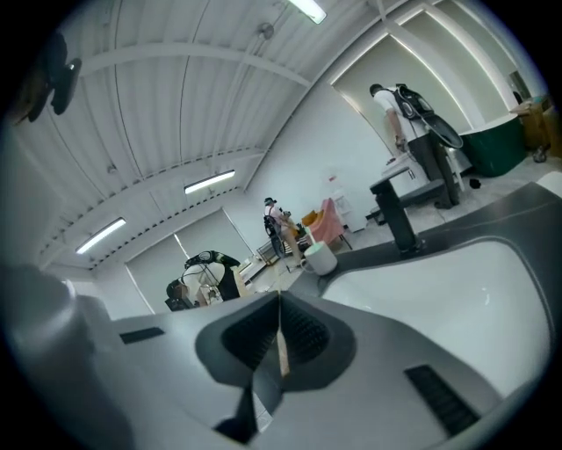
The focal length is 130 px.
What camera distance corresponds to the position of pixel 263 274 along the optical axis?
11.921ft

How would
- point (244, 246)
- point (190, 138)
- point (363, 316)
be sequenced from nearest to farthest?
point (363, 316)
point (190, 138)
point (244, 246)

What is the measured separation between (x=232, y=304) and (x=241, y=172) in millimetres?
4263

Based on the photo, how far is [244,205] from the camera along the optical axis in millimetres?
4594

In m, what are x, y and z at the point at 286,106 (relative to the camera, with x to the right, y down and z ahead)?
(0.063, -2.421, 2.151)

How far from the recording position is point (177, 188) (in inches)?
94.87

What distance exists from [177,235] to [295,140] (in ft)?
13.287

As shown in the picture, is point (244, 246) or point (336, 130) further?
point (244, 246)

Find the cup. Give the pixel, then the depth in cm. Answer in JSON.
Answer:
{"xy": [318, 257], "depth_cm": 40.4}

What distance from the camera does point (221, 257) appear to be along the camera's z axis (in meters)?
1.724

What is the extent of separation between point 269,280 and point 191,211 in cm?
305.5

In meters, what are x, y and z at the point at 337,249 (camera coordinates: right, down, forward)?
(0.987, 0.432, 2.290)

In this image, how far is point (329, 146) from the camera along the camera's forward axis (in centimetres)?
228.8

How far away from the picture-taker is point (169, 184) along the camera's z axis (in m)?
2.110

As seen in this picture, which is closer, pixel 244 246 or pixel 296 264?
pixel 296 264

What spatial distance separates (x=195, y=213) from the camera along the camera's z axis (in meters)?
3.584

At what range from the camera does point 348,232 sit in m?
2.600

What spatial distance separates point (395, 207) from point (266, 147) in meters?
3.422
